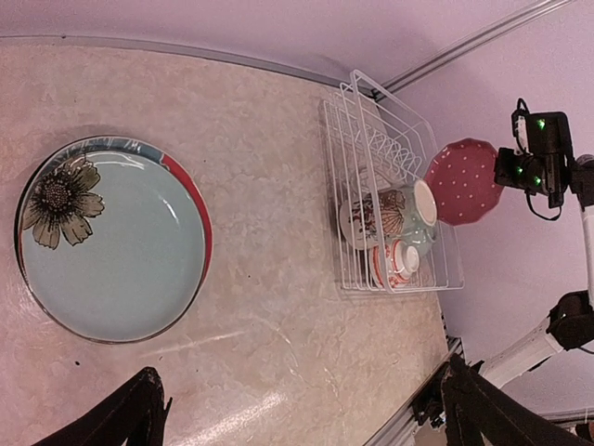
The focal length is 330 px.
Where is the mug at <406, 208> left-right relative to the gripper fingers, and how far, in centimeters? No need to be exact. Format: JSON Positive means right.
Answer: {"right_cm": 16}
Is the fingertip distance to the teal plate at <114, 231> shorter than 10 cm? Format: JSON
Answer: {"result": false}
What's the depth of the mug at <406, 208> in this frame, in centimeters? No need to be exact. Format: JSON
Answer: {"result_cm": 46}
